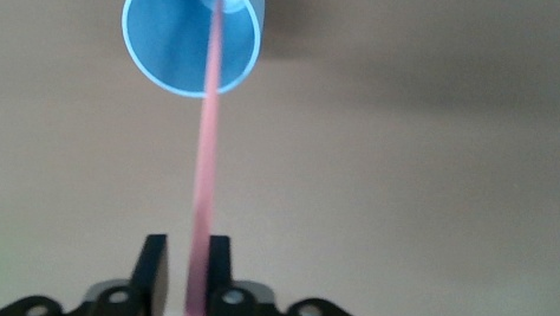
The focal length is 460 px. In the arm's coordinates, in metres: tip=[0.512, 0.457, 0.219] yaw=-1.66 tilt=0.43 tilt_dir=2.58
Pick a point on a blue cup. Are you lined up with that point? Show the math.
Blue cup: pixel (168, 6)
Where the gripper would land: (262, 37)
Gap right in the image ~ -0.061 m
Gap up in the image ~ 0.035 m
Image right, in the arm's axes = (cos(yaw), sin(yaw)) = (cos(-1.66), sin(-1.66)) = (-0.089, -0.996)
Image up, in the arm's axes = (-sin(yaw), cos(yaw)) = (0.996, -0.089)
Move = gap right * image right + gap up * image up = -0.061 * (-0.089, -0.996) + 0.035 * (0.996, -0.089) = (0.040, 0.058) m
New position = tip + move = (0.512, 0.457) + (0.040, 0.058) = (0.552, 0.515) m
Distance to move = sqrt(0.040**2 + 0.058**2) = 0.070 m
Lined up (within 0.02 m)? 0.070 >= 0.02, so no
